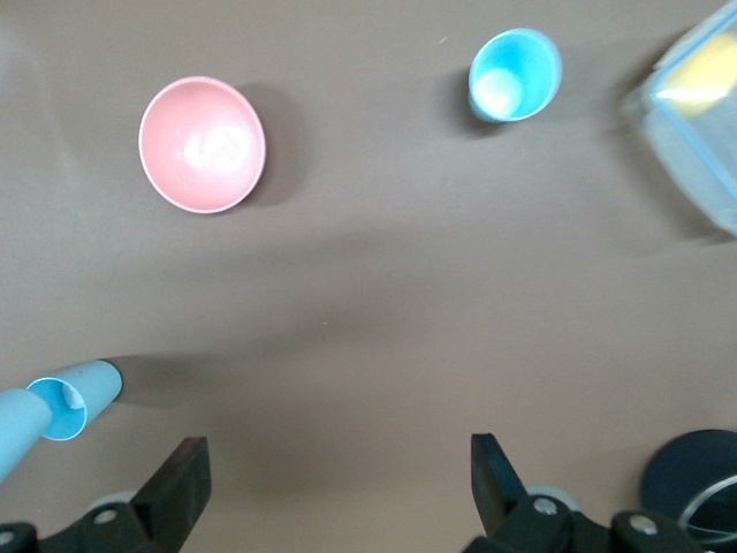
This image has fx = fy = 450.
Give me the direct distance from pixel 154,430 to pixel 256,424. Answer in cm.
About 14.0 centimetres
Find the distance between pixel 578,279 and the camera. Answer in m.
About 0.503 metres
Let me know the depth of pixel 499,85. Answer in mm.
About 465 millimetres
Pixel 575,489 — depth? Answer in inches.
About 21.9 inches
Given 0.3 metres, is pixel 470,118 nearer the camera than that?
Nope
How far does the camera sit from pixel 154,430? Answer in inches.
About 23.1 inches
